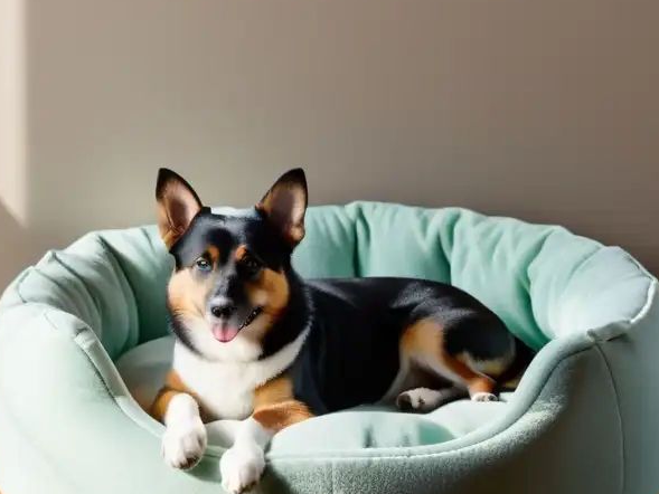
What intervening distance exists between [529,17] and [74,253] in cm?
140

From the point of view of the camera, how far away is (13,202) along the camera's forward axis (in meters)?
3.65

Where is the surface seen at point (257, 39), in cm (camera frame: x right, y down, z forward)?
(-20, -57, 365)

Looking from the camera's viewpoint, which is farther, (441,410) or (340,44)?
(340,44)

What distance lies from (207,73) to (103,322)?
821 mm

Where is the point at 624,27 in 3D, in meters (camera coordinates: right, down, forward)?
(0.81, -0.60, 3.67)

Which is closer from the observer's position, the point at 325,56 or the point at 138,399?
the point at 138,399

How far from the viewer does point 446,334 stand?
2.99m

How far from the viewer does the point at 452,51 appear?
367 centimetres

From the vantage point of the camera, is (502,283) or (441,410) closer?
(441,410)

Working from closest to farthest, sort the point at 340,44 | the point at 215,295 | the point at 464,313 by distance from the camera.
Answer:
the point at 215,295
the point at 464,313
the point at 340,44

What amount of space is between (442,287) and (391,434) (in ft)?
2.51

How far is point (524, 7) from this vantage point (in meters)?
3.66

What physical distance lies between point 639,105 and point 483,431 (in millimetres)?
1629

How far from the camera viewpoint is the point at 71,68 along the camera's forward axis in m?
3.63

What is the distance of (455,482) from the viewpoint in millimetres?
2262

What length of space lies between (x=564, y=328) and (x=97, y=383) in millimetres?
1156

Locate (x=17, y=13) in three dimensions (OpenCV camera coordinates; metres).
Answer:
(-0.85, -0.63, 3.61)

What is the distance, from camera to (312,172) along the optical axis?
146 inches

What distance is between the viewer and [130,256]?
3.41 m

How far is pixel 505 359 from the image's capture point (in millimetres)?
3033

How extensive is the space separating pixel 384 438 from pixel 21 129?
1.66 m

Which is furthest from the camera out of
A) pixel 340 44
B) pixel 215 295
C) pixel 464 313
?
pixel 340 44
